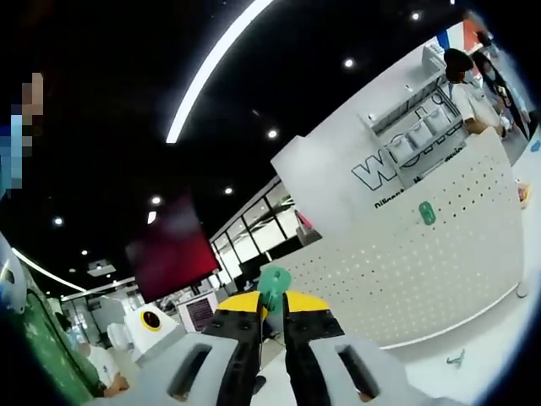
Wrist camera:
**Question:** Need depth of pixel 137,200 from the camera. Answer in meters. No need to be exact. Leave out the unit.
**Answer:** 2.68

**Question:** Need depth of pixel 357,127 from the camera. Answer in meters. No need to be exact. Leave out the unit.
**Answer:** 2.32

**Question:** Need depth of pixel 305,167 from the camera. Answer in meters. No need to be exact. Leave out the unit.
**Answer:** 2.90

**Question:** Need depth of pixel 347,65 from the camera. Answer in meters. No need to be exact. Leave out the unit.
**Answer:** 1.59

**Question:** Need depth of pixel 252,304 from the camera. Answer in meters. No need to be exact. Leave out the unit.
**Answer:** 0.09

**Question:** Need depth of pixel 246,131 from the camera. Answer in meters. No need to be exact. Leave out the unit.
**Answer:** 2.74

